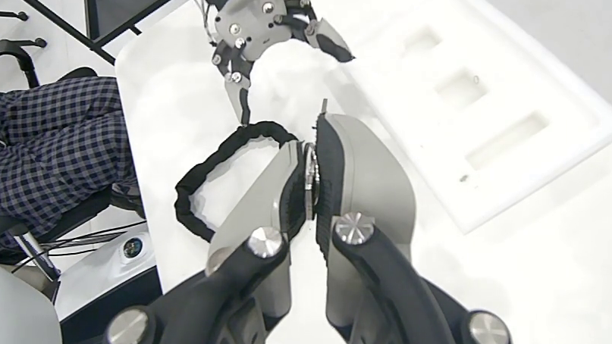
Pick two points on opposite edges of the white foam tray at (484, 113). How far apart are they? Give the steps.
Actual size ≈ 20.6 cm
Edges: (403, 148), (541, 46)
Size in the image = √((541 − 403)² + (148 − 46)²) = 172 px
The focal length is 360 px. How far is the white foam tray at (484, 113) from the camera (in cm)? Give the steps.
Distance from the camera = focal length × actual size / size in the image = 360 × 20.6 / 172 = 43.1 cm
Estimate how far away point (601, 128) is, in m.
0.366
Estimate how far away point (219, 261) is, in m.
0.084
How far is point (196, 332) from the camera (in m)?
0.067
